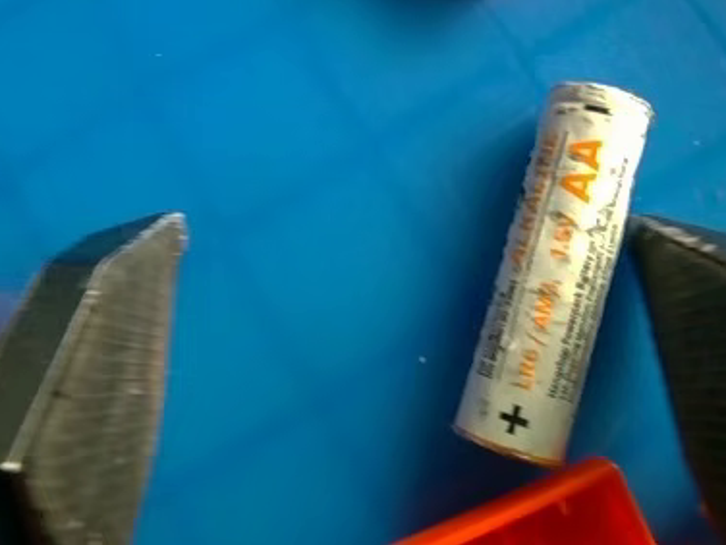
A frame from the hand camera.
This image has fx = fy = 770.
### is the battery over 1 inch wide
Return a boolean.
False

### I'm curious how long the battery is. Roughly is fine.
2 inches

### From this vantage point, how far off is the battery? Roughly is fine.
4 inches

